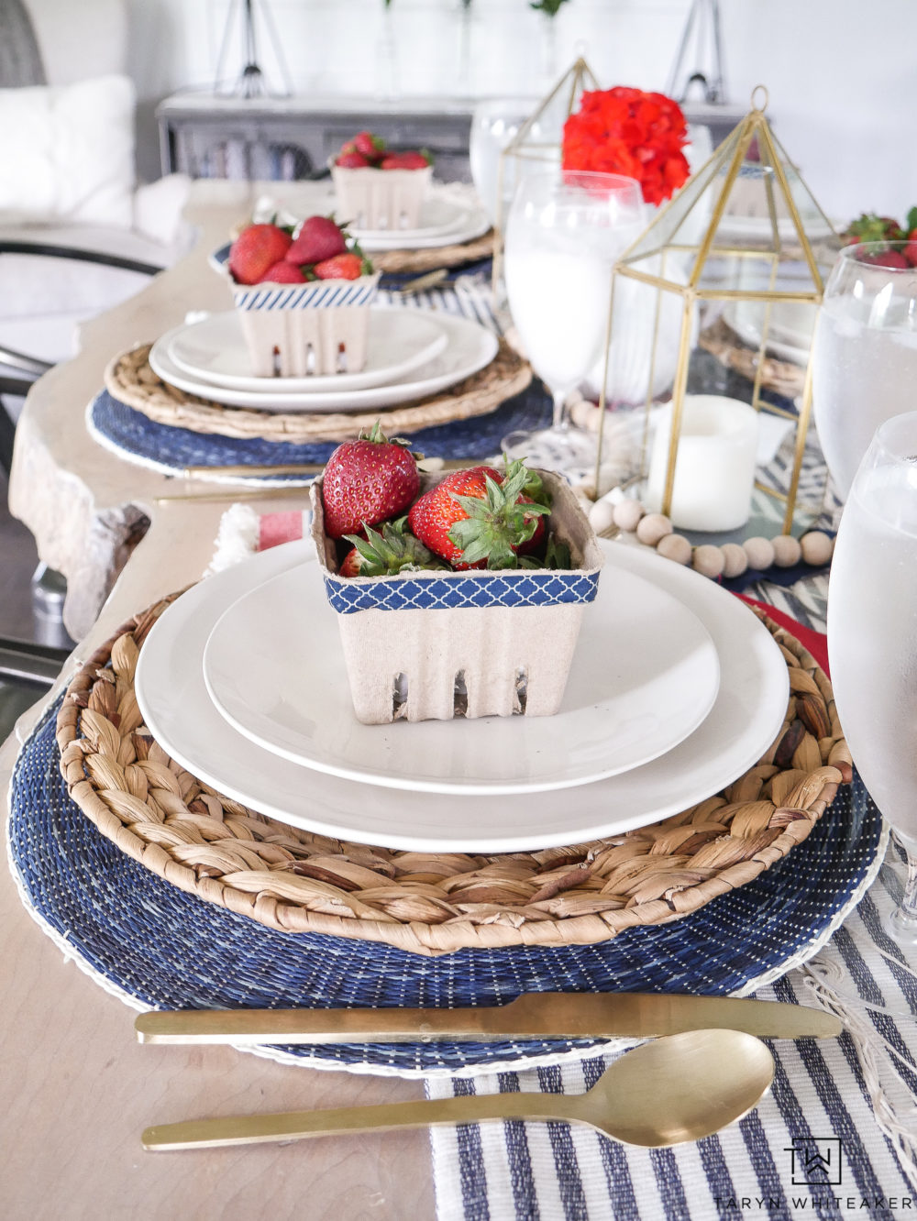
Q1. If I drew a straight line from the gold knife at 496,1022 to the navy blue woven placemat at 346,970, how long would it be, in cm? A rough figure will do. Return JSON.
A1. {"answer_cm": 7}

Q2. At what distance from the camera does the navy blue woven placemat at 346,970 appear, in cm? A rough figure will do. Return JSON.
A2. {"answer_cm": 62}

Q3. Depth reading at the woven wicker charger at 435,882, in cm? A rough figure will do. Return JSON.
A3. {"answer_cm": 63}

Q4. I want to know how far the woven wicker charger at 435,882 is from the gold spoon at 614,1104. (in cm) A rough figure will do. Return JSON.
A4. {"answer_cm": 11}

